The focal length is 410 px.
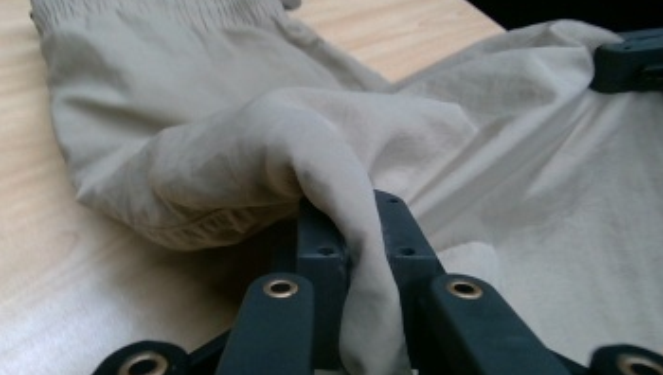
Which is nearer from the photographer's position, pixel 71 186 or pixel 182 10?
pixel 71 186

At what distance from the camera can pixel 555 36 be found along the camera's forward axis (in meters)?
0.213

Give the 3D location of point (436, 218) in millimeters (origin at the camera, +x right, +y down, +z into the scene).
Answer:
(37, 11, 147)

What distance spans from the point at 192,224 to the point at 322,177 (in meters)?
0.073

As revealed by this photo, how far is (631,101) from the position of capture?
0.214 meters

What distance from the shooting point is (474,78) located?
192 millimetres

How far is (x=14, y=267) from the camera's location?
181 millimetres

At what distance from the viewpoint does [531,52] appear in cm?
20.1

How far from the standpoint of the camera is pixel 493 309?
67 millimetres

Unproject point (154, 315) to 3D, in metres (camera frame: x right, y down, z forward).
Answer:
(-0.085, 0.061, 0.190)

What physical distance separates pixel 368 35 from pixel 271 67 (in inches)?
6.29

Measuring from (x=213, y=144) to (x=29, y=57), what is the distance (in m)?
0.239

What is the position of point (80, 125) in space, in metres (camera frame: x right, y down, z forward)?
(-0.129, -0.032, 0.204)

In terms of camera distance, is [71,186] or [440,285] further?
[71,186]

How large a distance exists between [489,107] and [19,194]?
0.236m

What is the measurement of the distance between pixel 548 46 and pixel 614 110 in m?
0.045

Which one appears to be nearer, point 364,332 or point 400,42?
point 364,332

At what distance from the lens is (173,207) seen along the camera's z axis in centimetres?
13.1

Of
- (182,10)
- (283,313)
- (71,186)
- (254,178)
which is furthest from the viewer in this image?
(182,10)

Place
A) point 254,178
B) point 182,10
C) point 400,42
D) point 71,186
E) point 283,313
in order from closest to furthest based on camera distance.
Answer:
point 283,313
point 254,178
point 71,186
point 182,10
point 400,42

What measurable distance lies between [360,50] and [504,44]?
0.191 meters

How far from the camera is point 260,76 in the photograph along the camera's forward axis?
27.2 centimetres

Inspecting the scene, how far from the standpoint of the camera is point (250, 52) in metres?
0.282
